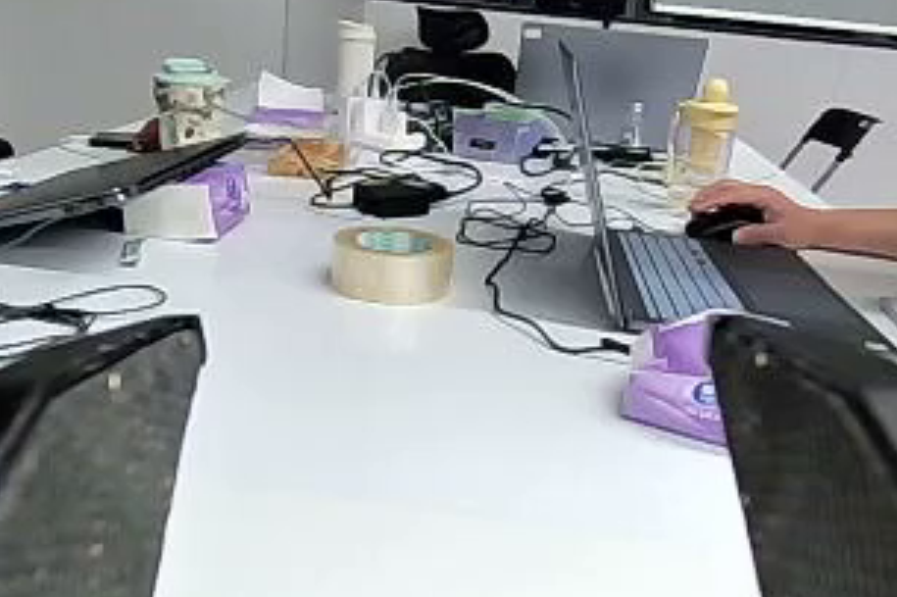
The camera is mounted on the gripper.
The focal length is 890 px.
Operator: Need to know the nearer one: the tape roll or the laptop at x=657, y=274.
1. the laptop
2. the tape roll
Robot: 2
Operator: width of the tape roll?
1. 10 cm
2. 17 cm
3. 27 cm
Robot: 1
